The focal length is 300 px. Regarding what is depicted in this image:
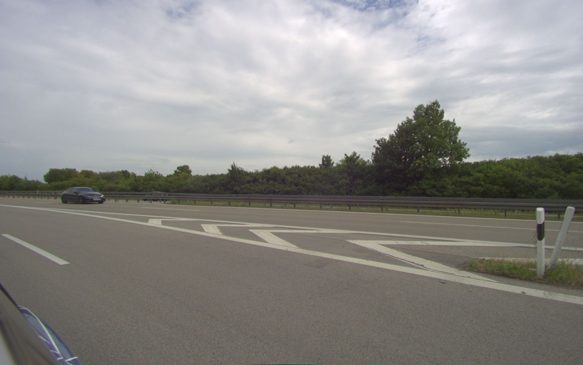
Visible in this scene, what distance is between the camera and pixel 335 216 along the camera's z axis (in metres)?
15.5

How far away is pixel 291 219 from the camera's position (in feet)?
44.7

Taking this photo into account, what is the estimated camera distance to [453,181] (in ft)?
109

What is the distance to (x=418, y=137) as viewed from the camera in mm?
35254

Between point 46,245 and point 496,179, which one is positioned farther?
point 496,179

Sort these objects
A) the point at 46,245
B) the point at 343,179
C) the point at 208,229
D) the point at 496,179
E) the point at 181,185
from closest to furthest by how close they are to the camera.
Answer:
1. the point at 46,245
2. the point at 208,229
3. the point at 496,179
4. the point at 343,179
5. the point at 181,185

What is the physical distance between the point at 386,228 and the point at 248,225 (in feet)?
16.3

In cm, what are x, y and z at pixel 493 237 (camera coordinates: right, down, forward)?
(570, 150, 836)

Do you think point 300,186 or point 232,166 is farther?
point 232,166

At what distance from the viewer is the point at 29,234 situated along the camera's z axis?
32.2 feet

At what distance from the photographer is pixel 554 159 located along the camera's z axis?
31.2 meters

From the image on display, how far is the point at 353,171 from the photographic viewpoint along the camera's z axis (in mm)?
40777

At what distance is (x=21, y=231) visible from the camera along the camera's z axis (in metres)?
10.5

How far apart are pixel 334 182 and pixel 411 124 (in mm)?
11976

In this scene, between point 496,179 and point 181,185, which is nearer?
point 496,179

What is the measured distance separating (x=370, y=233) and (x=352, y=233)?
53cm

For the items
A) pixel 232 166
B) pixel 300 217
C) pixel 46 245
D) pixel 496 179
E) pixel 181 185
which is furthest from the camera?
pixel 181 185

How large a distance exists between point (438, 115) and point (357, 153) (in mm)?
11389

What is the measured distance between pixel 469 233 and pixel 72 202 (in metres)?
32.0

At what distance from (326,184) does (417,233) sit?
3283cm

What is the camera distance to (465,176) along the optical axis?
109ft

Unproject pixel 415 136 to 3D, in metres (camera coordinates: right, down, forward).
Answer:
(14.89, -5.10, 34.97)

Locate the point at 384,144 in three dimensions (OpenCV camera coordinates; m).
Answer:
(11.92, -4.38, 37.13)
